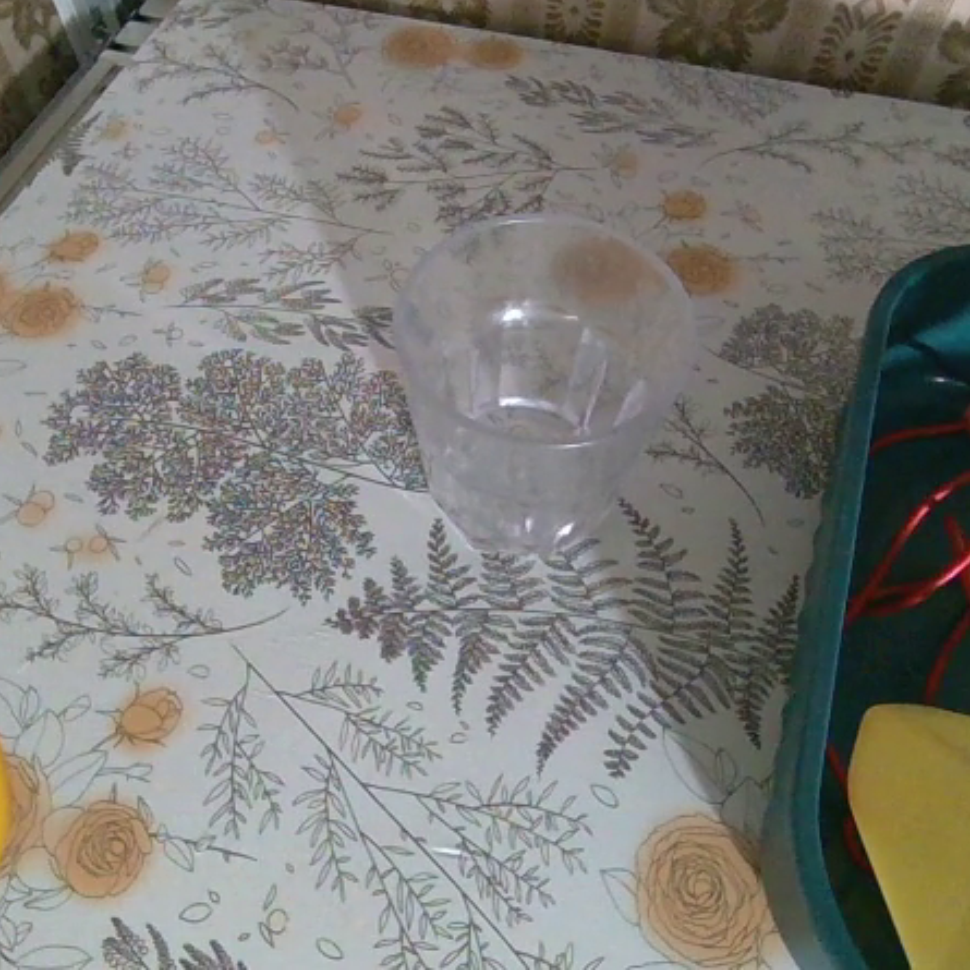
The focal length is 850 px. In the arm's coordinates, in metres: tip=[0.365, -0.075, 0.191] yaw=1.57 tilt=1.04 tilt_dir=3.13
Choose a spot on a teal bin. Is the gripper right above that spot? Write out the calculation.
Teal bin: at (829, 646)
Spot straight below the gripper: (423, 914)
Error right in the image ≈ 0.101 m
Error up in the image ≈ 0.051 m
Image right, in the arm's axes = (cos(yaw), sin(yaw)) = (cos(1.57), sin(1.57)) = (0.001, 1.000)
Image up, in the arm's axes = (-sin(yaw), cos(yaw)) = (-1.000, 0.001)
Move = error right × image right + error up × image up = 0.101 × (0.001, 1.000) + 0.051 × (-1.000, 0.001) = (-0.051, 0.101) m
New position = tip + move = (0.365, -0.075) + (-0.051, 0.101) = (0.314, 0.026) m
Distance to move = √((-0.051)² + 0.101²) = 0.113 m
Lined up (within 0.02 m)? 0.113 ≥ 0.02, so no
